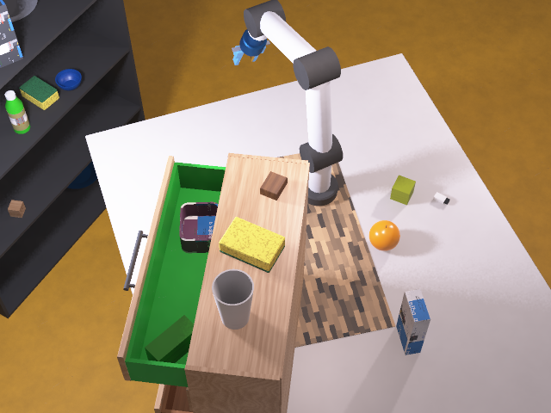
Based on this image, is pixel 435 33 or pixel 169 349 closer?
pixel 169 349

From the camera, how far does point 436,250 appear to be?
2.293 metres

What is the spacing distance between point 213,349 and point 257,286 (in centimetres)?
15.8

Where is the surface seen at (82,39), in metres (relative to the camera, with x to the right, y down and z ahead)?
(-0.663, -0.574, 2.937)

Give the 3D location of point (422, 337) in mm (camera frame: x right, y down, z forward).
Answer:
(351, 314, 2049)

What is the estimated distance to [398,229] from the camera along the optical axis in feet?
7.419

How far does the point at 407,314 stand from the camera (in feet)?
6.642

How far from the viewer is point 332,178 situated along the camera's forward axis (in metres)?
2.389

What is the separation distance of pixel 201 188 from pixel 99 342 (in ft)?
3.870

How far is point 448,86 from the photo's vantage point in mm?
3630

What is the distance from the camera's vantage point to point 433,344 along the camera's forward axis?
2131 millimetres

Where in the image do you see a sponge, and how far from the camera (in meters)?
(252, 244), 1.695 meters

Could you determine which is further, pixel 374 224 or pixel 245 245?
pixel 374 224

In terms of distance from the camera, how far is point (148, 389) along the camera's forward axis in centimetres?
282.7

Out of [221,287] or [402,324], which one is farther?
[402,324]

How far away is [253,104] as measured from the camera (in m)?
2.600

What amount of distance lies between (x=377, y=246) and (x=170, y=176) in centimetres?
64.9

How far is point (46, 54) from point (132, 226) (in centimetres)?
88.2
